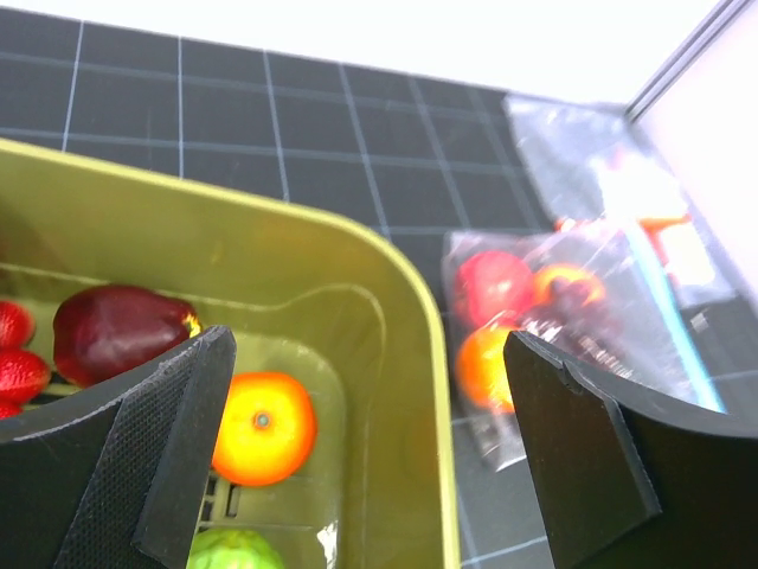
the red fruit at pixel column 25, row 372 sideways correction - left: 21.4 centimetres
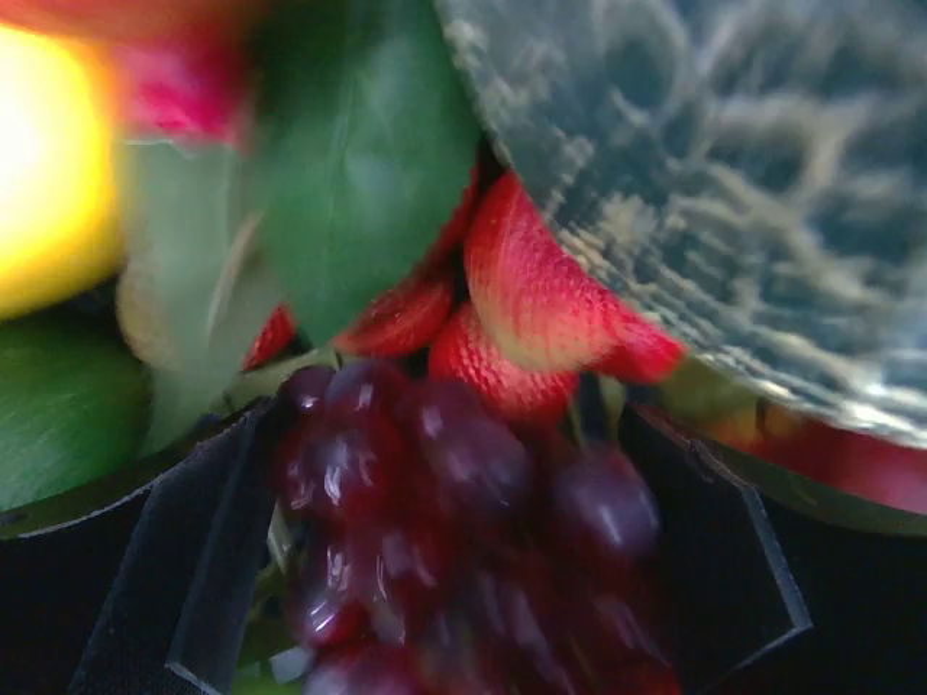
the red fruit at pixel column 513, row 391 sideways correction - right: 1.3 centimetres
